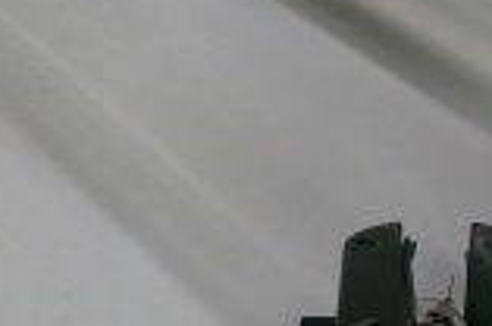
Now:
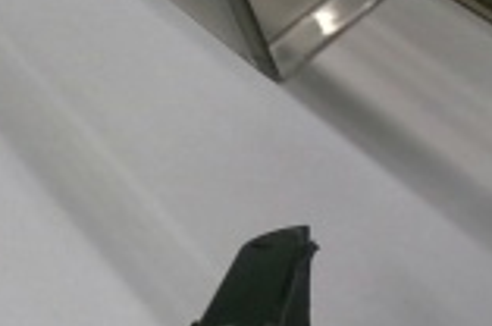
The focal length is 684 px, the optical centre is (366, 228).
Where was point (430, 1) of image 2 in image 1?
out of view
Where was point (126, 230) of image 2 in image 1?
[144, 192]
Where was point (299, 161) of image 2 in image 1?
[341, 102]
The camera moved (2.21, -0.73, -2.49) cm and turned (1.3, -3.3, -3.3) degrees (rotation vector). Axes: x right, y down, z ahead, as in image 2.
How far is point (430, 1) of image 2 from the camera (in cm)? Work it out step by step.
In image 1: out of view, so can't triangulate
Depth by eye ≈ 20.2 cm
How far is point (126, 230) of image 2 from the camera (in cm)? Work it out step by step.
In image 1: (144, 192)
Lens distortion: small
Without the rotation = (144, 192) rotated by (-1.3, 3.3, 3.3) degrees = (189, 197)
Disparity in x = 189 - 126 = 63 px
Pixels from centre = 189 - 366 = -177 px
Depth = (focal length * move right - pixels from centre * move ahead) / disparity = (684 * 2.21 - (-177) * (-2.49)) / 63 = (1511.64 - 440.73) / 63 = 1070.91 / 63 = 17.0 cm
